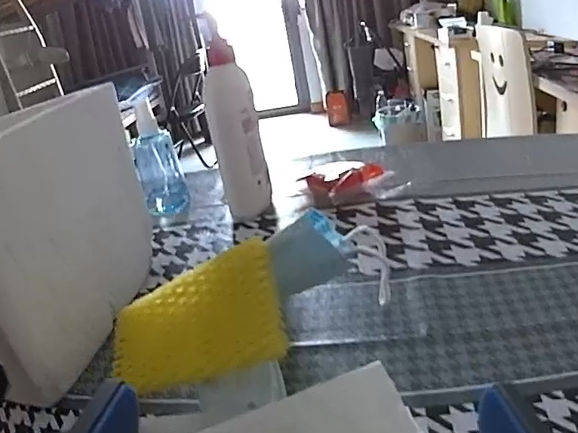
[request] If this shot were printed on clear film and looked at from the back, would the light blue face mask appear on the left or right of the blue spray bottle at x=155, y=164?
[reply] Left.
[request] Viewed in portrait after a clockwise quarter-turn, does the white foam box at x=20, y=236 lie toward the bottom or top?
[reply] Top.
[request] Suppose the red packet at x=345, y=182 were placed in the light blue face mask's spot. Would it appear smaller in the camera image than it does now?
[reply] No.
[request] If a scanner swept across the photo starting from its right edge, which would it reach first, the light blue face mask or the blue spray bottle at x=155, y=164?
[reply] The light blue face mask.
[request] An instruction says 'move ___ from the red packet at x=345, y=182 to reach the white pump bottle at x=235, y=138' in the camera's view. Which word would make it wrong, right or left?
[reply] Right.
